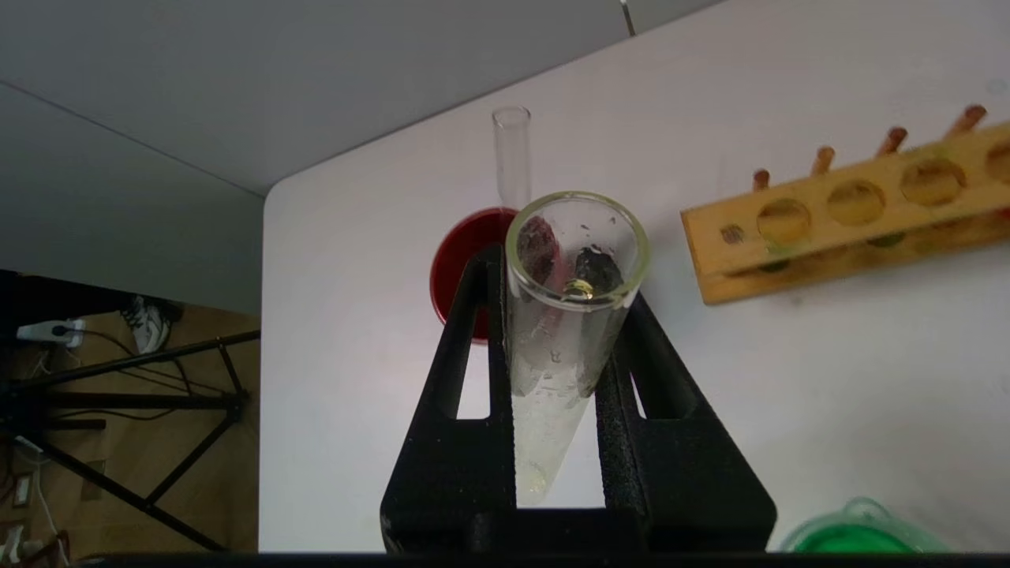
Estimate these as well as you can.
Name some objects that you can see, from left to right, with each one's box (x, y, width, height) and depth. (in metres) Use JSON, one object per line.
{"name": "white power strip", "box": [17, 319, 68, 30], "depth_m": 1.900}
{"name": "white sneaker", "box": [121, 296, 49, 58], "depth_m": 1.709}
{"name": "red cup", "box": [429, 207, 88, 136], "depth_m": 0.318}
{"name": "wooden test tube rack", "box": [681, 106, 329, 199], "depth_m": 0.219}
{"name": "green beaker", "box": [781, 497, 166, 57], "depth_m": 0.266}

